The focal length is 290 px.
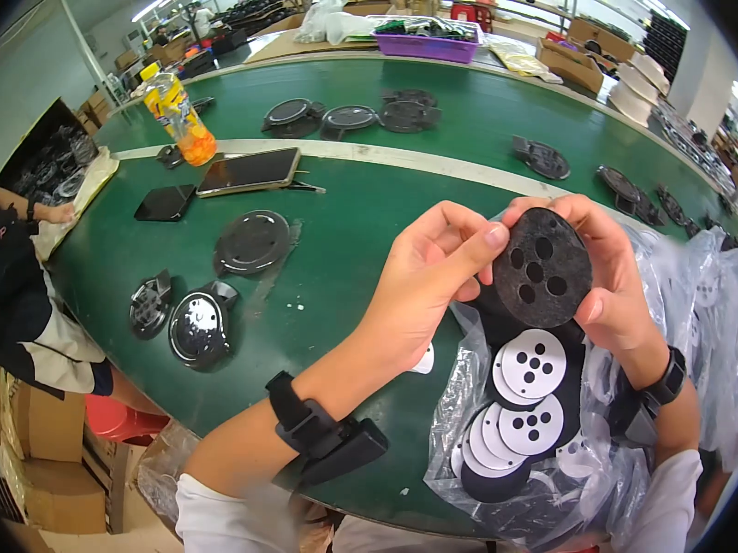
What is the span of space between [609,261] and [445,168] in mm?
266

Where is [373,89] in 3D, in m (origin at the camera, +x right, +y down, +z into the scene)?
(0.016, -0.503, 0.647)

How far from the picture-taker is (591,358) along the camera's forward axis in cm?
17.7

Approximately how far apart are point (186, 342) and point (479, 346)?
30.1 cm

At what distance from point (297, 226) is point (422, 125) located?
26.2 centimetres

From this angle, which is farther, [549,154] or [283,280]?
[549,154]

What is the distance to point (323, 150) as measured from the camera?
38.7 centimetres

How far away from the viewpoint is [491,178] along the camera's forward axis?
1.118 feet

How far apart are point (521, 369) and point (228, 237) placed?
344 mm

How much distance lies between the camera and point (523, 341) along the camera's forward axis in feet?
0.74

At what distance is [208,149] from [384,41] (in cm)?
49.8

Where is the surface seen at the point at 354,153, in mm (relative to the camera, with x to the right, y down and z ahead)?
(-21, -175, 380)

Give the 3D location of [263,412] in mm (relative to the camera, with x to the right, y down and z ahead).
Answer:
(-80, 105, 190)

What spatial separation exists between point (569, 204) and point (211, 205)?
17.11 inches

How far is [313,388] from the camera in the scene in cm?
17.2

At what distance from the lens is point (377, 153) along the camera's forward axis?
377 mm

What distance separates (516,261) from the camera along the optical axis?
0.14 meters

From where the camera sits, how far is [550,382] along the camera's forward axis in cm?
20.0

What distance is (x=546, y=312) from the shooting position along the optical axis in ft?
0.41
